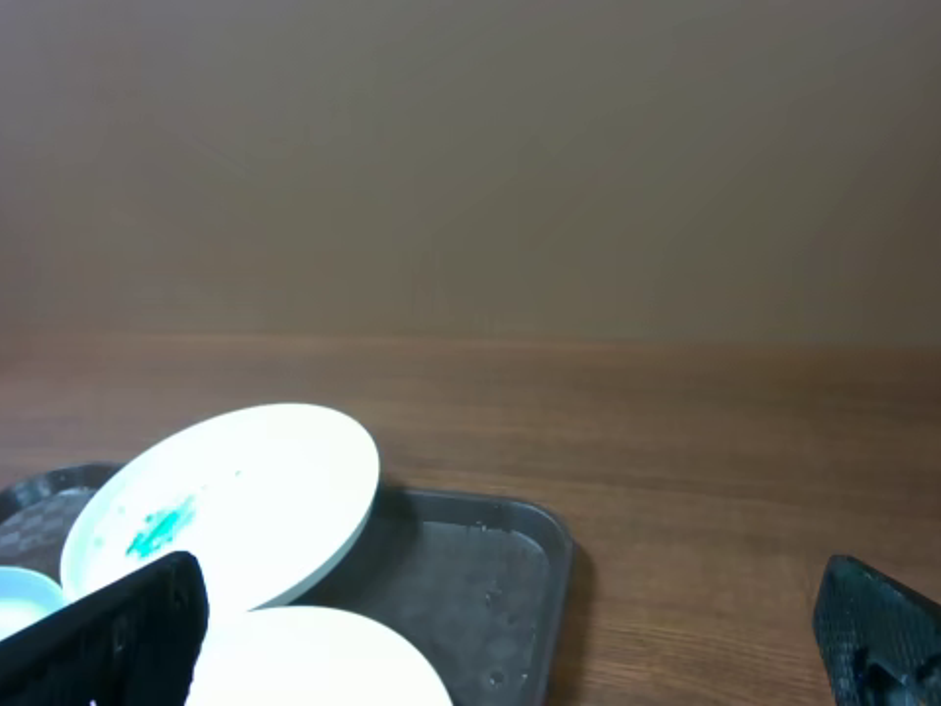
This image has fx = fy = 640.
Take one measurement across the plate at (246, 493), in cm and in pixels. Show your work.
True size ~ 18.0 cm
Opposite edges: (66, 541), (375, 486)
Size in the image = sqrt((375 - 66)**2 + (541 - 486)**2) = 314 px
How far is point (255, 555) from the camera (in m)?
0.369
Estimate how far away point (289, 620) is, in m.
0.307
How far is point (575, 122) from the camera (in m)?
0.546
